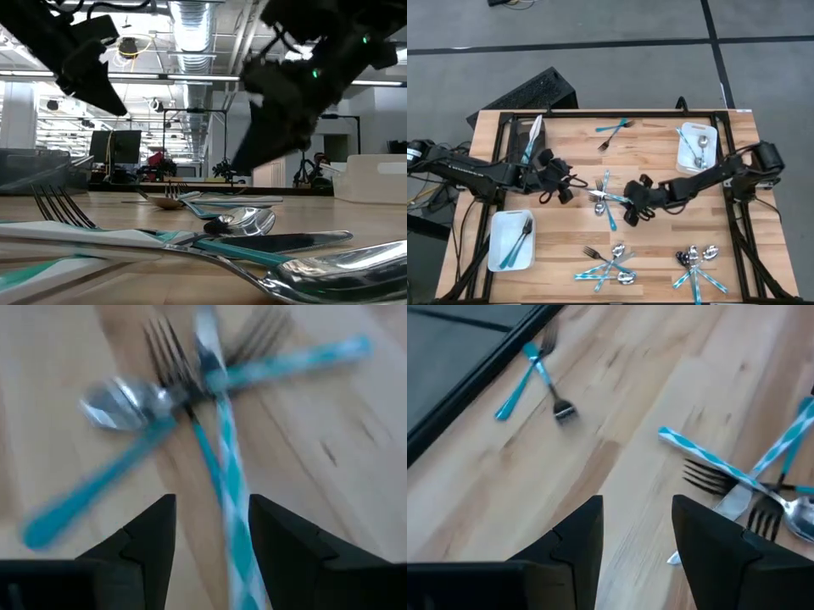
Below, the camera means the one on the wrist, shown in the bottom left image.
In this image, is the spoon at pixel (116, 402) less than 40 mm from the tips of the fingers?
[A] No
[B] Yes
[A]
